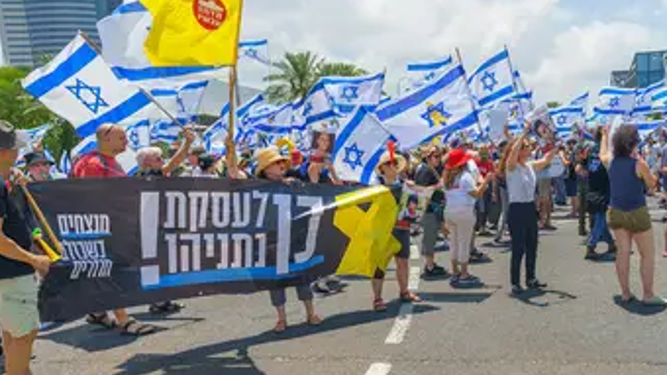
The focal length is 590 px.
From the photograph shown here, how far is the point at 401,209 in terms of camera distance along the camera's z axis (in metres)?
6.74

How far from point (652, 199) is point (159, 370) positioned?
16.0 m

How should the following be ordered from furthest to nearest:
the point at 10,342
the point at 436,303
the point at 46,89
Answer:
the point at 46,89 → the point at 436,303 → the point at 10,342

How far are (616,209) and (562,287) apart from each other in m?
1.33

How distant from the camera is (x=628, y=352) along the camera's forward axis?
475 centimetres

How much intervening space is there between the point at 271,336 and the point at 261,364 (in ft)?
2.45

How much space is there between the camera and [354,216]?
21.0 feet

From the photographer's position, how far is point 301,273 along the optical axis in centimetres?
606

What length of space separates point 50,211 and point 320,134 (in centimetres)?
355

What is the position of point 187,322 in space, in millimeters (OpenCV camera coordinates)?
(-1559, 1451, 6562)

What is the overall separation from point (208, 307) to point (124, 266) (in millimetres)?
1878

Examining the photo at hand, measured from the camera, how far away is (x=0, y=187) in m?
4.07

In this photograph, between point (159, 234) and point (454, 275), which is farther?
point (454, 275)

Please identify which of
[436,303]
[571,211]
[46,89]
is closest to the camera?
[436,303]

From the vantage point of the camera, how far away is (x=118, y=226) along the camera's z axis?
17.8 ft

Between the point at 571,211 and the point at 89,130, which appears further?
the point at 571,211

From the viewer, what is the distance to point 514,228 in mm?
6999

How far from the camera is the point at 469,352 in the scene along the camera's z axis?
499cm

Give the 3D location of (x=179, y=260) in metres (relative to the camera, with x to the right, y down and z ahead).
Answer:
(-1.42, 0.67, 5.67)

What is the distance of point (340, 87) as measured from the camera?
608 inches

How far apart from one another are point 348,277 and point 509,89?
8085 mm

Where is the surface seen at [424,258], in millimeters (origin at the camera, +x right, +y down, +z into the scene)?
(1302, 995, 8367)
